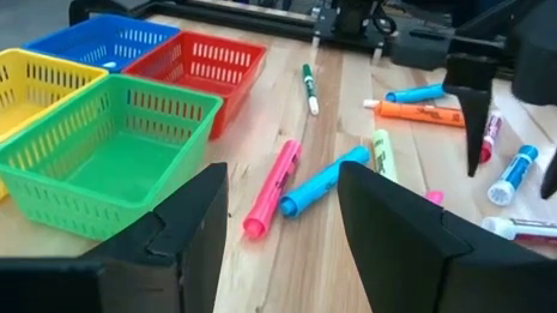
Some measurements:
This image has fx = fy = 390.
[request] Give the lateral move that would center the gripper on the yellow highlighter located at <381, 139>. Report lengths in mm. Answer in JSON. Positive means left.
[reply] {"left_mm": -120}
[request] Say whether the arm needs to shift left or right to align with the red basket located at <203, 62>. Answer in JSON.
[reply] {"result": "left"}
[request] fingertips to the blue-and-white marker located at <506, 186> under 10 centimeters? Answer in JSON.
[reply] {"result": false}
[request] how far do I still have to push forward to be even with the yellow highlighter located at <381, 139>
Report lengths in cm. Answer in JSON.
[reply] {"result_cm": 26.4}
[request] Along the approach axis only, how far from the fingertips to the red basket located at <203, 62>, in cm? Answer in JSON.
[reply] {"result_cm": 39.3}
